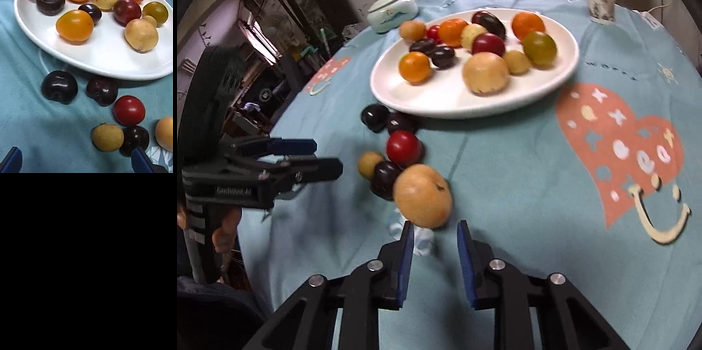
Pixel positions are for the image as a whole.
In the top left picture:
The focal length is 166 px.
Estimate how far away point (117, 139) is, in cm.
14.3
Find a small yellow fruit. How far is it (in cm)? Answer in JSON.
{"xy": [107, 137], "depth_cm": 14.4}
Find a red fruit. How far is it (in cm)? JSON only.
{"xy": [129, 110], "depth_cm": 15.2}
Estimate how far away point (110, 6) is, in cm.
20.4
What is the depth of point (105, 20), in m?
0.212
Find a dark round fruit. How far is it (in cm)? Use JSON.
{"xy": [135, 141], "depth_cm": 14.5}
